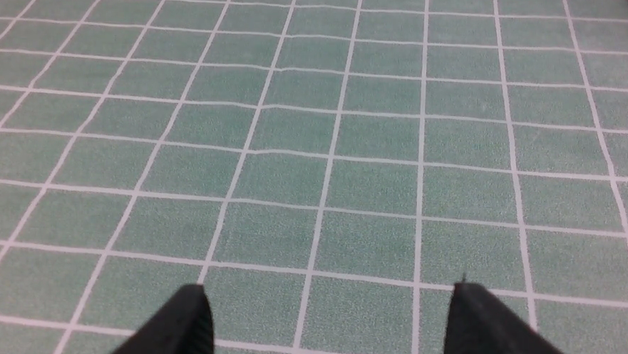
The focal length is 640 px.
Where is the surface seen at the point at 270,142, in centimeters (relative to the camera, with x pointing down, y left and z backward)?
(-1.9, 2.4, -35.7)

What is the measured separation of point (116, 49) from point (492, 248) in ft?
0.90

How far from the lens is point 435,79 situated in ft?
1.30

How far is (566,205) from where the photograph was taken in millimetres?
318

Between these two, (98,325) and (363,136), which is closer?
(98,325)

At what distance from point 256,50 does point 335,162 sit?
121mm

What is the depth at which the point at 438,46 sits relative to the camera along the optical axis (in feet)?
1.38

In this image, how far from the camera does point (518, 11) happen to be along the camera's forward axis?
1.481ft

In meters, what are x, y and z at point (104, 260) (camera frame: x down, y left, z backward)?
(0.039, 0.097, -0.298)

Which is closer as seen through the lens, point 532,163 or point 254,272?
point 254,272

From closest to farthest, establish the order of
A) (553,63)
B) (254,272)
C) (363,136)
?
(254,272)
(363,136)
(553,63)

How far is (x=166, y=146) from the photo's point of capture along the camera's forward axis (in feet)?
1.17

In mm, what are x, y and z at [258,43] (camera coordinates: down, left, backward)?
(-89, 37, -429)

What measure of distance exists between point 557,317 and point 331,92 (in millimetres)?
185

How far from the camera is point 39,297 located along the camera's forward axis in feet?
0.93

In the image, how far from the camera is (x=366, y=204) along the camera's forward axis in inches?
12.65

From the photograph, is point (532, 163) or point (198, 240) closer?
point (198, 240)

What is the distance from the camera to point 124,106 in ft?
1.25

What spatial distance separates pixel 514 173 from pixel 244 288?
0.498 feet

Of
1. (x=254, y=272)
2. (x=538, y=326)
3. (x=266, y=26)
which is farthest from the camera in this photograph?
(x=266, y=26)

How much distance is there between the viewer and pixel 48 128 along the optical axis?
0.37 m

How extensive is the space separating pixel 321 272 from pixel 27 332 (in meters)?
0.13

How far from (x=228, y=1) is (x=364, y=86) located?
0.14 m
